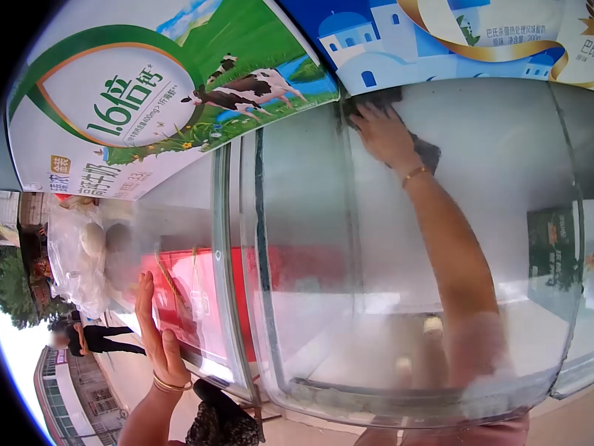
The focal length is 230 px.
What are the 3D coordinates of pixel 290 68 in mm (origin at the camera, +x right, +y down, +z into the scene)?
(-7, -80, 100)

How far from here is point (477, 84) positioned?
0.301 m

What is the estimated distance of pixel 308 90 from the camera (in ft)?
0.397

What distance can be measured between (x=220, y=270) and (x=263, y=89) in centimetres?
13.8

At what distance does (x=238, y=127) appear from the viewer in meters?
0.157

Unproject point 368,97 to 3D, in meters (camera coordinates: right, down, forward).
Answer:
(0.142, -0.269, 0.417)

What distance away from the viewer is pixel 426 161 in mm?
356

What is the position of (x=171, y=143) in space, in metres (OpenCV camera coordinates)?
(-0.105, -0.065, 0.159)

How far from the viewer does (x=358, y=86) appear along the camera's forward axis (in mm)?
123

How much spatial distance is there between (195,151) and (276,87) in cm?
10.9

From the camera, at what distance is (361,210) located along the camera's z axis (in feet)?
1.373

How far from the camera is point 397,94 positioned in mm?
385

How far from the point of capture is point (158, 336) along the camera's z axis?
206 mm

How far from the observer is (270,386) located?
0.534 feet
